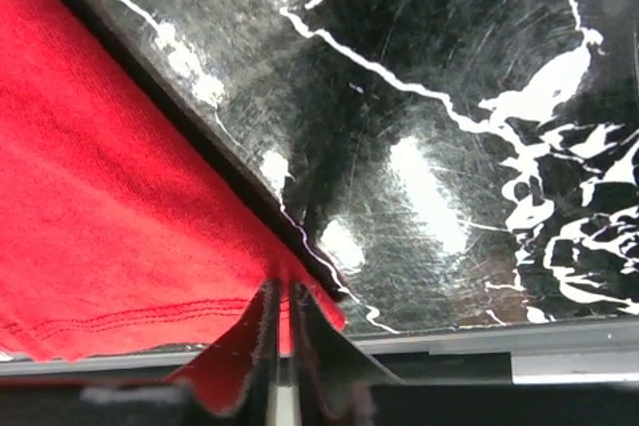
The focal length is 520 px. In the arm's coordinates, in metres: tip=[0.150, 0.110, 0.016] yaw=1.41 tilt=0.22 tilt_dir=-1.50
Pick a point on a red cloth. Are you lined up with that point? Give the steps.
Red cloth: at (41, 220)
Where the gripper would land: (284, 284)
Offset right in the picture ≈ -0.073 m
Offset up in the picture ≈ 0.009 m
Picture right, in the arm's axes = (cos(yaw), sin(yaw)) = (cos(1.41), sin(1.41)) = (0.160, 0.987)
Picture up, in the arm's axes = (-sin(yaw), cos(yaw)) = (-0.987, 0.160)
Move = offset right × picture right + offset up × picture up = -0.073 × (0.160, 0.987) + 0.009 × (-0.987, 0.160) = (-0.021, -0.071) m
Goal = tip + move = (0.150, 0.110) + (-0.021, -0.071) = (0.129, 0.039) m
Length of the move = √((-0.021)² + (-0.071)²) = 0.074 m
Lined up (within 0.02 m)? 0.074 ≥ 0.02, so no
